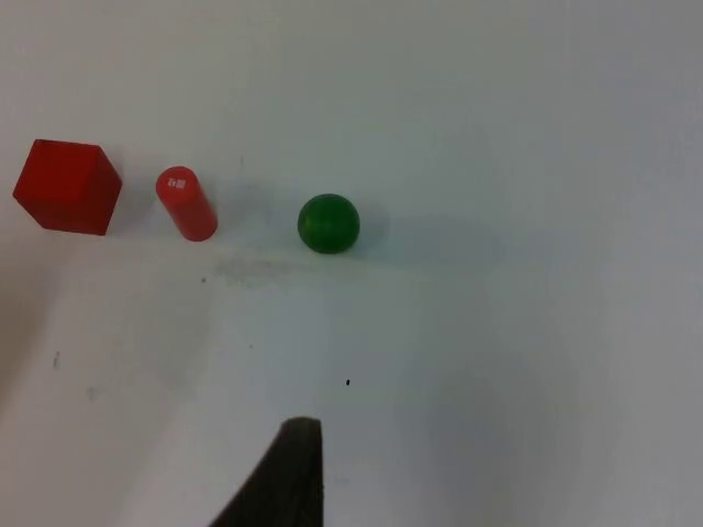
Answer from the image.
Were this image turned on its side counterclockwise, would the green ball be shown above or below the red cylinder located at (179,191)?
Above.
If a robot mixed up left and right and fetched what it thought was the left one of the red block located at (69,186) and the green ball in this image, which would it bring, the green ball or the red block located at (69,186)?
The green ball.
If a strip of tape covers one side edge of the picture far enough to hide the red block located at (69,186) but not the red cylinder located at (179,191), which edge is it on: right or left?
Left.
